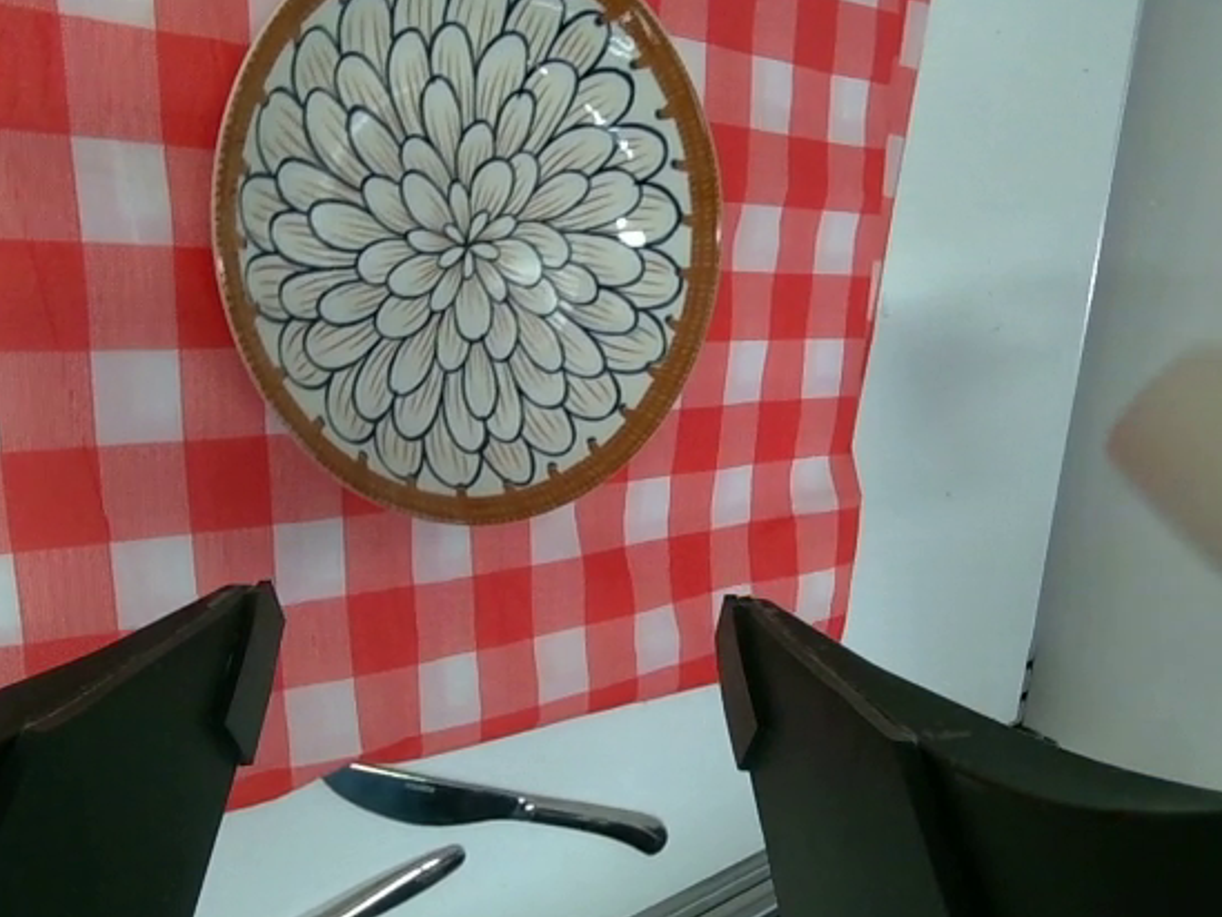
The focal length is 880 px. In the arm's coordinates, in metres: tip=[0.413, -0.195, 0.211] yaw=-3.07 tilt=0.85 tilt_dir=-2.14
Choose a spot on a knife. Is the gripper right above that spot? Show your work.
Knife: pixel (390, 793)
Going straight down, the gripper lands at: (206, 454)
Gap right in the picture ≈ 0.068 m
Gap up in the picture ≈ -0.158 m
Picture right, in the arm's axes = (cos(yaw), sin(yaw)) = (cos(-3.07), sin(-3.07)) = (-0.997, -0.072)
Picture up, in the arm's axes = (-sin(yaw), cos(yaw)) = (0.072, -0.997)
Move = gap right × picture right + gap up × picture up = 0.068 × (-0.997, -0.072) + (-0.158) × (0.072, -0.997) = (-0.079, 0.153) m
Goal = tip + move = (0.413, -0.195) + (-0.079, 0.153) = (0.334, -0.042) m
Length of the move = √((-0.079)² + 0.153²) = 0.172 m
Lined up (within 0.02 m)? 0.172 ≥ 0.02, so no
